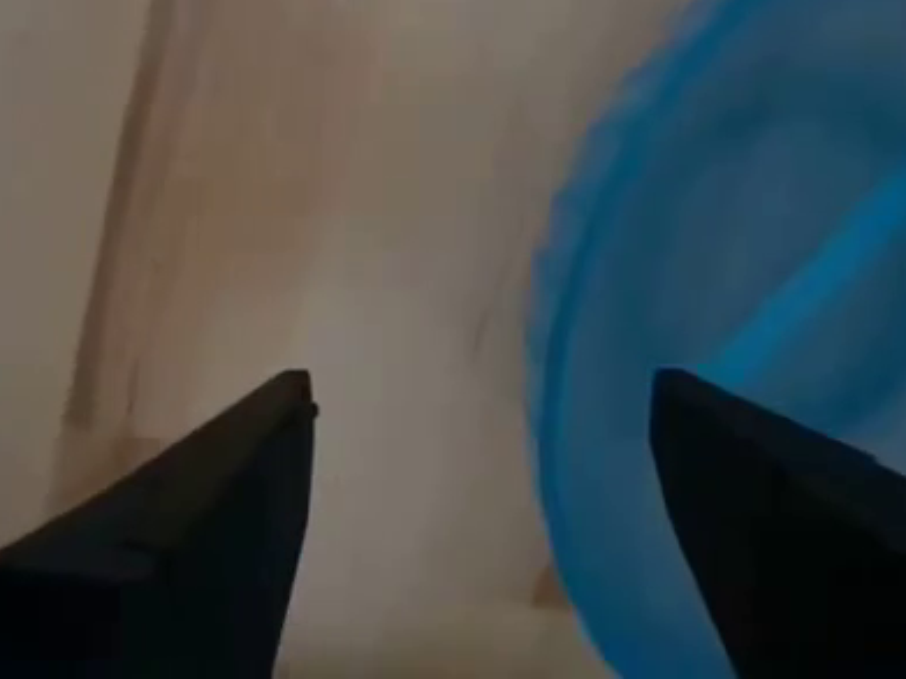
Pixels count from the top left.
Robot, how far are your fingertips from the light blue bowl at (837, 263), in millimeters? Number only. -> 118
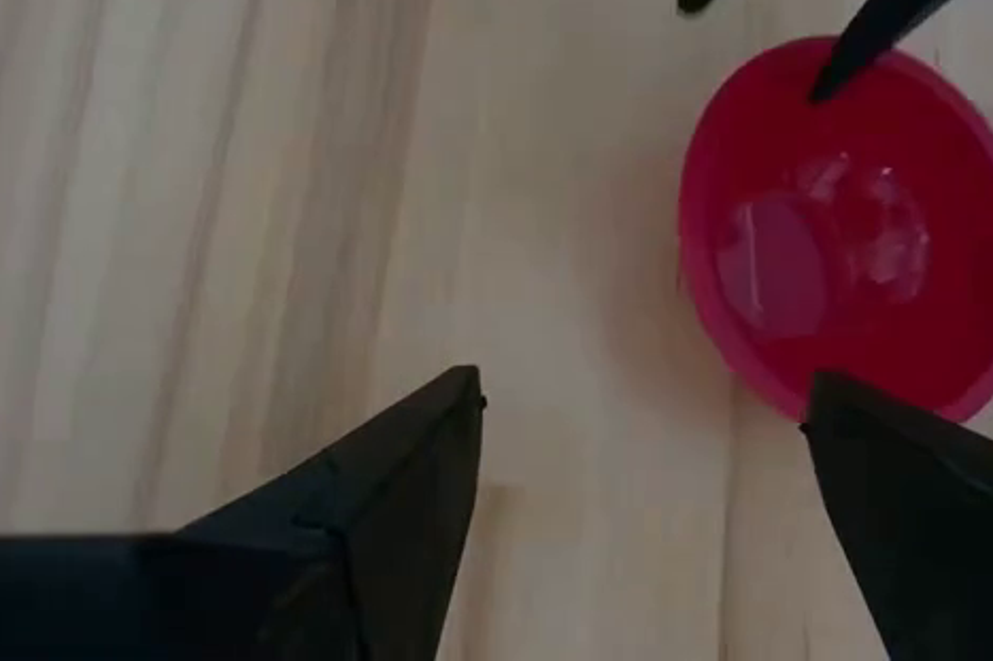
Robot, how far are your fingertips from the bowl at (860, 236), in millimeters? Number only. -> 154
